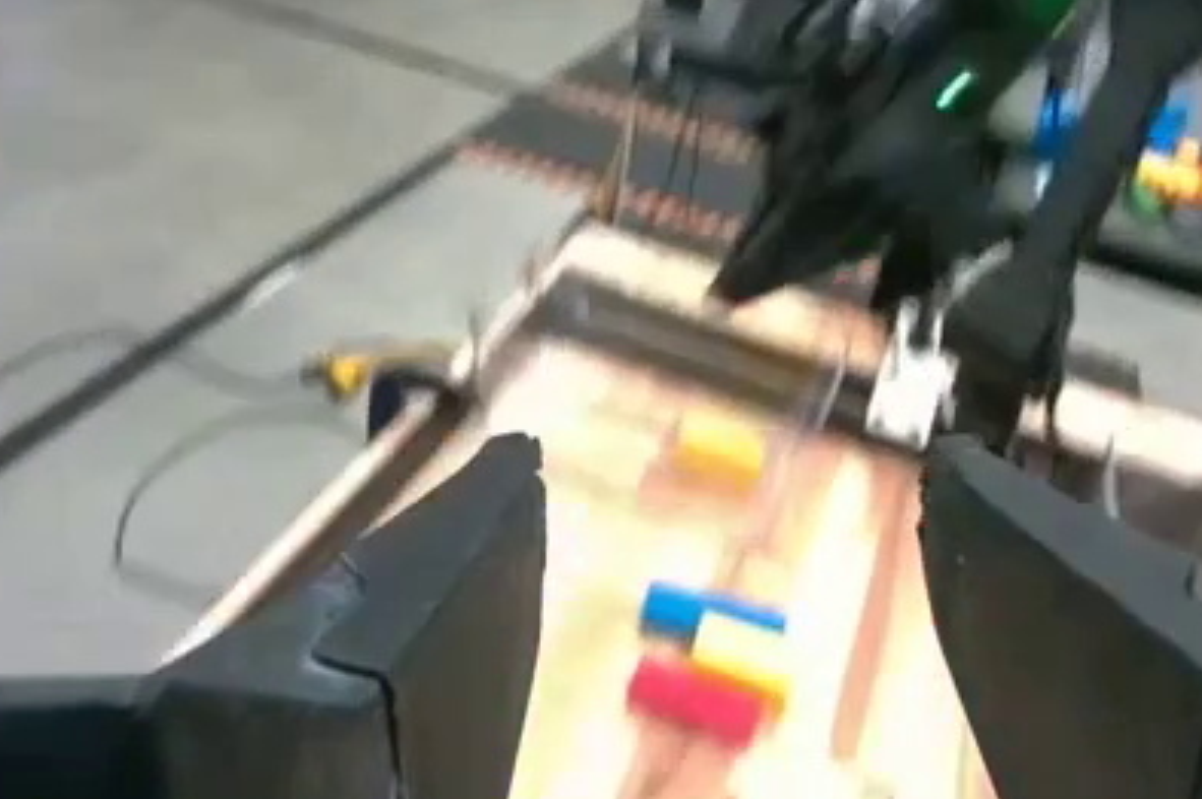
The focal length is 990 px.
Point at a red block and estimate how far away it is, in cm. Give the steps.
Location: (675, 693)
Edge pixels: (633, 674), (759, 728)
Size in the image = sqrt((759 - 633)^2 + (728 - 674)^2) = 137 px
Physical size ≈ 7.8 cm
Depth = focal length * physical size / size in the image = 990 * 7.8 / 137 = 56.4 cm
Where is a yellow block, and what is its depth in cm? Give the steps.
Location: (736, 648)
Edge pixels: (699, 631), (788, 677)
Size in the image = sqrt((788 - 699)^2 + (677 - 631)^2) = 100 px
Physical size ≈ 5.8 cm
Depth = focal length * physical size / size in the image = 990 * 5.8 / 100 = 57.4 cm
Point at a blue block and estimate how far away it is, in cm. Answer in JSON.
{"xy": [675, 605], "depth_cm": 61.9}
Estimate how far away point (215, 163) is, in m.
2.753
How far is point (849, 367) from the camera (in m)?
0.857
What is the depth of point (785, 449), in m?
0.770
